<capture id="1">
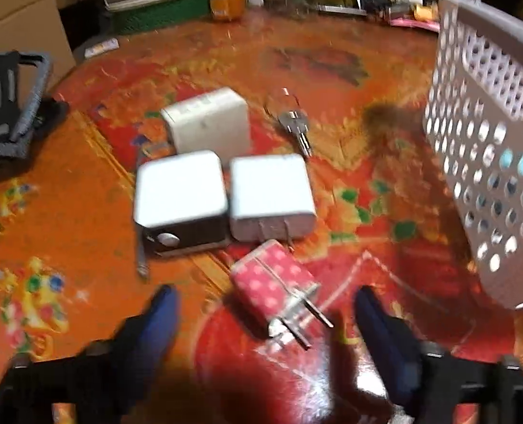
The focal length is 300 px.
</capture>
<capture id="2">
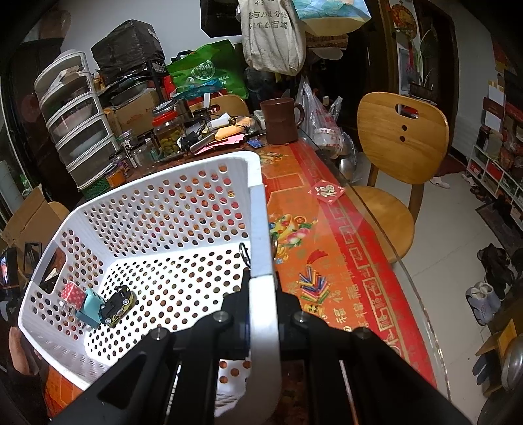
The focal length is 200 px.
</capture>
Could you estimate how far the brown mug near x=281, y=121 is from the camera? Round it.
Approximately 18in.

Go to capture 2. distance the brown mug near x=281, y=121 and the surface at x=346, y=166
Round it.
Approximately 20in.

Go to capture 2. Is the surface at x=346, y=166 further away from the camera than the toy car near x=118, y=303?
Yes.

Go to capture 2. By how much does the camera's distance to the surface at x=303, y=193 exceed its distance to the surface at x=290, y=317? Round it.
Approximately 10in.

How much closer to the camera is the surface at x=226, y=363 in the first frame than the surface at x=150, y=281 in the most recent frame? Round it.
4in.

